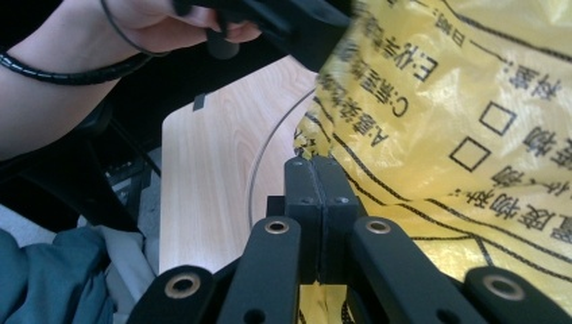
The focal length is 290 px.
Along the camera's viewing axis, the spot at (x=364, y=281) is 0.068 m out.
Along the camera's viewing axis, the wooden table at (x=209, y=176) is 0.395 m out.
Along the camera's viewing axis, the spot at (x=221, y=99) is 0.517 m out.
Along the camera's viewing axis, the spot at (x=368, y=99) is 0.130 m out.
Along the camera's viewing axis, the spot at (x=412, y=15) is 0.121 m out.
Along the camera's viewing axis, the spot at (x=227, y=257) is 0.303 m out.
The spot at (x=312, y=85) has a depth from the camera of 0.454 m.
From the lens, the spot at (x=200, y=101) is about 0.537 m away.
